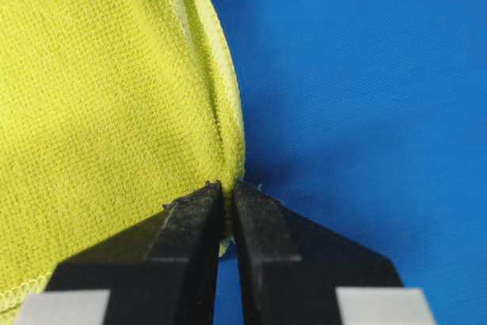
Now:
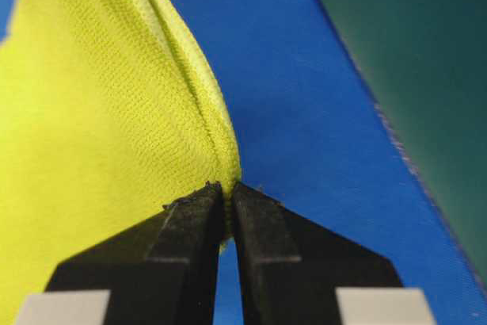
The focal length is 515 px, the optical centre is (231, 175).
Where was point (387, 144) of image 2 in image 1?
out of view
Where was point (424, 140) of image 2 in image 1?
out of view
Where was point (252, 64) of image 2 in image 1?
out of view
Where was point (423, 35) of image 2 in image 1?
out of view
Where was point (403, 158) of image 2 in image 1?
out of view
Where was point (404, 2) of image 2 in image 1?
out of view
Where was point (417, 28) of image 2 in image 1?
out of view
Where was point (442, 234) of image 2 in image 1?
out of view
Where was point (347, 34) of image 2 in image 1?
out of view
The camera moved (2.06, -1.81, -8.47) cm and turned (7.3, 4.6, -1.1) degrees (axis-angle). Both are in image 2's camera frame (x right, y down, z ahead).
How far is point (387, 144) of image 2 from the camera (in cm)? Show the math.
In image 1: out of view, so can't triangulate
Estimated depth ≈ 30.4 cm
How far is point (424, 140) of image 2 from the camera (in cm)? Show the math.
In image 1: out of view, so can't triangulate
Estimated depth ≈ 30.7 cm
